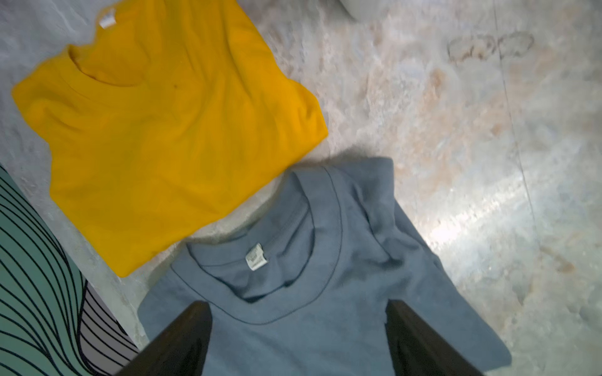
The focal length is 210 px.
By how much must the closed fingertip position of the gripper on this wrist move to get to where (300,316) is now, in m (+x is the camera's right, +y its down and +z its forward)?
(0.002, 0.069, 0.115)

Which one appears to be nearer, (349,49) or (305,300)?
(349,49)

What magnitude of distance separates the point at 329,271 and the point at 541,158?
19.3cm

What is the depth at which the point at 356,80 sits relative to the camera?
7.31 inches

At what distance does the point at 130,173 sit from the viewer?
0.221 metres

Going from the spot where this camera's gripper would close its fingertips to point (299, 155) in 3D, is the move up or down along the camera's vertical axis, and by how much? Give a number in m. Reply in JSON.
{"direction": "up", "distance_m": 0.078}

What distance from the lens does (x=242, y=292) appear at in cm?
21.7

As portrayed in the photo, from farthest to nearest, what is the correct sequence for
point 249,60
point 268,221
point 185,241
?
point 185,241, point 268,221, point 249,60

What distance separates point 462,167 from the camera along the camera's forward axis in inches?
7.05

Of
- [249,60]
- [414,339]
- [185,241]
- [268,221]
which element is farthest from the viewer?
[185,241]

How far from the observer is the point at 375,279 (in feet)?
0.594

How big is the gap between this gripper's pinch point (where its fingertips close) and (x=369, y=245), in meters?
0.103

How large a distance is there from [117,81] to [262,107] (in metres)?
0.160

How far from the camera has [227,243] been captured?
0.721ft

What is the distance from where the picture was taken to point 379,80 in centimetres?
18.2

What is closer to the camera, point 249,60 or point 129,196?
point 249,60

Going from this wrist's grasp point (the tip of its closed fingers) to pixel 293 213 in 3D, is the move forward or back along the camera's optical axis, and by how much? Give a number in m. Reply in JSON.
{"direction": "forward", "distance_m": 0.100}

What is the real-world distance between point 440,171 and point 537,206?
79mm

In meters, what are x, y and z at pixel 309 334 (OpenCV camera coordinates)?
(0.011, 0.137, 0.211)

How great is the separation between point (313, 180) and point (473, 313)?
0.167 metres

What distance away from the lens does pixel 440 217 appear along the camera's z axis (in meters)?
0.187

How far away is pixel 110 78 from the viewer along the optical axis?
0.690 feet

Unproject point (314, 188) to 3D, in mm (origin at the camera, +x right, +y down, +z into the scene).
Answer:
(14, 0, 180)

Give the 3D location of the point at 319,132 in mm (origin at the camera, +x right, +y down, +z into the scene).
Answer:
(17, -44, 175)

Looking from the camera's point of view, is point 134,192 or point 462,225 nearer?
point 462,225

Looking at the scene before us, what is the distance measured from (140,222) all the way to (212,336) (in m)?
0.137

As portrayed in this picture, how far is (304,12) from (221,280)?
0.839 ft
